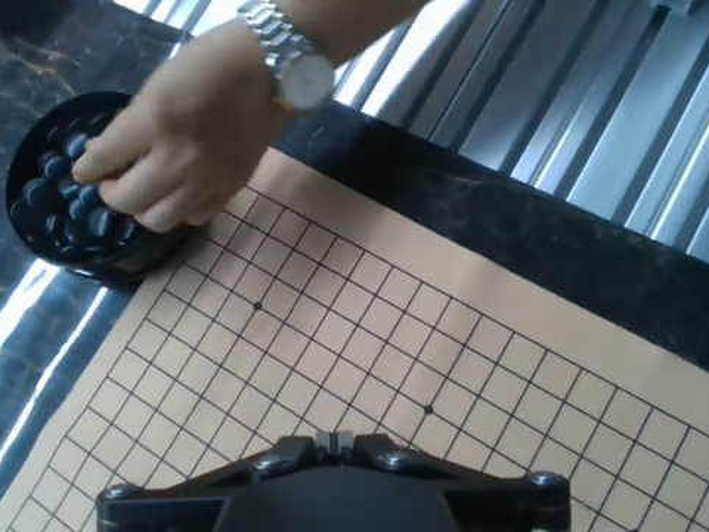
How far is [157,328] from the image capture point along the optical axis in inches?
18.59

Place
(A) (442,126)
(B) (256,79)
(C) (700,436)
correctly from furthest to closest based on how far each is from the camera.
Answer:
1. (A) (442,126)
2. (C) (700,436)
3. (B) (256,79)

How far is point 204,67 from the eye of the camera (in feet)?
1.17

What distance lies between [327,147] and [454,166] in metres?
0.09

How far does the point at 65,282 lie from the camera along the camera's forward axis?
1.621ft

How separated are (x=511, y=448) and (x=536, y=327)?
0.08 meters

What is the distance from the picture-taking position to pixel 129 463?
1.481ft

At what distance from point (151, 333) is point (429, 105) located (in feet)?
0.84

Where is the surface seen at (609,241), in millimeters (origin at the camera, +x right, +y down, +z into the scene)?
(165, -16, 437)

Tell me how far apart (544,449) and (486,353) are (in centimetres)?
6.6

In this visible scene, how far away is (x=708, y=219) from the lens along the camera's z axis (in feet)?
1.42

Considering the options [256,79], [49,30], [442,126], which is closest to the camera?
[256,79]

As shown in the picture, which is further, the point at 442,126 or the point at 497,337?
the point at 442,126

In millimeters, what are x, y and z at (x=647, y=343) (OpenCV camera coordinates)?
(181, 48, 417)

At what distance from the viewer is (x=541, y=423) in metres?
0.41

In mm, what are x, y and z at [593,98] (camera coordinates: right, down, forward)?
(165, -116, 466)

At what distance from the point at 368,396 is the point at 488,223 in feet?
0.46

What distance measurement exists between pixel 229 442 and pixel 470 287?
190mm

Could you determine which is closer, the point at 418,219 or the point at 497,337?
the point at 497,337

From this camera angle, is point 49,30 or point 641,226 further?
point 49,30

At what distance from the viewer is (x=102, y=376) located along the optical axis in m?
0.47

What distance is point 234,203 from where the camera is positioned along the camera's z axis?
0.49 metres

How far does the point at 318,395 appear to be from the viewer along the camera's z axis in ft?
1.45
